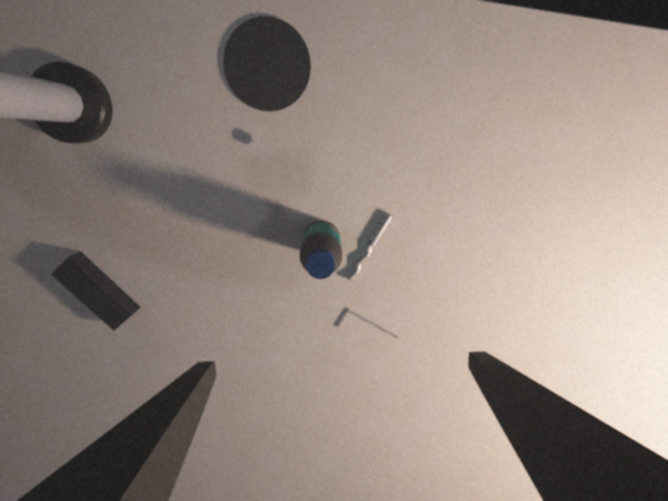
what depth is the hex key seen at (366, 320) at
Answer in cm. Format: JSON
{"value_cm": 55.1}
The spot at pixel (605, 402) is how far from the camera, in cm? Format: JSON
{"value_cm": 59.9}
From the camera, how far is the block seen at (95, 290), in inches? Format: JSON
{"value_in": 20.0}
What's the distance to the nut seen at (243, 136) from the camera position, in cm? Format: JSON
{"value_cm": 47.9}
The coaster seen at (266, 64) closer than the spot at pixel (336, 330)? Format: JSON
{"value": true}
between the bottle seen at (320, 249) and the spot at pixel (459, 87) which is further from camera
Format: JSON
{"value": "spot at pixel (459, 87)"}
